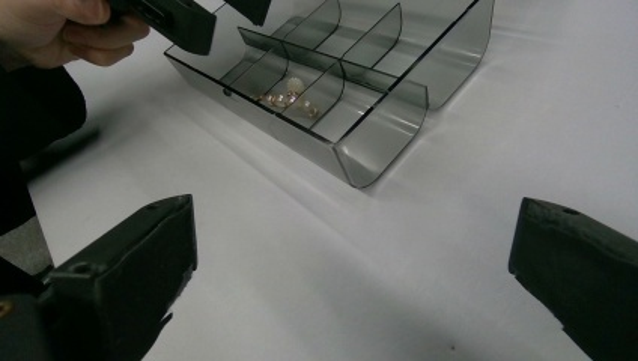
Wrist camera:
[request] Find the depth of the box at column 376, row 161. Give it in cm.
[reply] 16.1
[request] Report the depth value at point column 420, row 279. Give it in cm.
[reply] 13.7
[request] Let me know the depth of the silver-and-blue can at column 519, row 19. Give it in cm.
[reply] Silver-and-blue can not visible.
